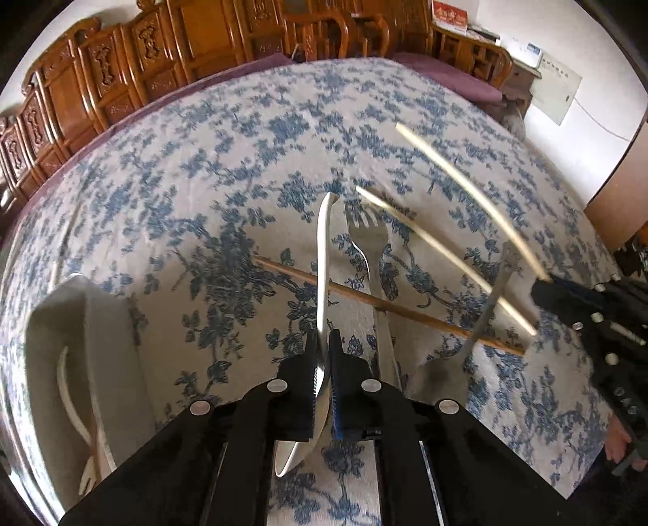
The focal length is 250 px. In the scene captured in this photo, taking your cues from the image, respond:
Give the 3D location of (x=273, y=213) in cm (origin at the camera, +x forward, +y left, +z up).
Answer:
(19.5, 4.1, 5.0)

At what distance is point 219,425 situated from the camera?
65 millimetres

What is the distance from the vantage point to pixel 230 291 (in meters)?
0.165

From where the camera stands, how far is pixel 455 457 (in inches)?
1.80

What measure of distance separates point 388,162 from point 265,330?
19.3cm

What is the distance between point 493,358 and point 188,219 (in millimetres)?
271

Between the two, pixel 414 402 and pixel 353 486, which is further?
pixel 353 486

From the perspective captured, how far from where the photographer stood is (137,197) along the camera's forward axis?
0.217 metres

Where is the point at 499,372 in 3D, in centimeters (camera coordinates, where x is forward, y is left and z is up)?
(13.4, -12.5, -6.8)

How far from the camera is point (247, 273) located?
17.2 cm

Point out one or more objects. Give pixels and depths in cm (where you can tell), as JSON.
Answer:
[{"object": "white organizer tray", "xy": [101, 324]}, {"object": "table knife", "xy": [324, 251]}, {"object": "steel fork", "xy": [367, 233], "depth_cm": 16.6}, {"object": "white spoon", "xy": [65, 390]}, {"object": "blue-flowered tablecloth", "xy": [203, 182], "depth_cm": 21.7}, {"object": "brown chopstick", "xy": [385, 306], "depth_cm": 15.5}]

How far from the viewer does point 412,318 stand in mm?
151

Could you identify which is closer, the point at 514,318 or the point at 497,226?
the point at 514,318

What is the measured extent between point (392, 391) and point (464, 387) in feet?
0.303

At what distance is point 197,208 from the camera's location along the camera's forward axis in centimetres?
20.2

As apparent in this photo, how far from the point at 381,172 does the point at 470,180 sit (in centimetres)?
10.0

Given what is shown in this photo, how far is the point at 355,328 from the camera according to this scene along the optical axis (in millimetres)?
153

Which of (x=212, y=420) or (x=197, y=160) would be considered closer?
(x=212, y=420)
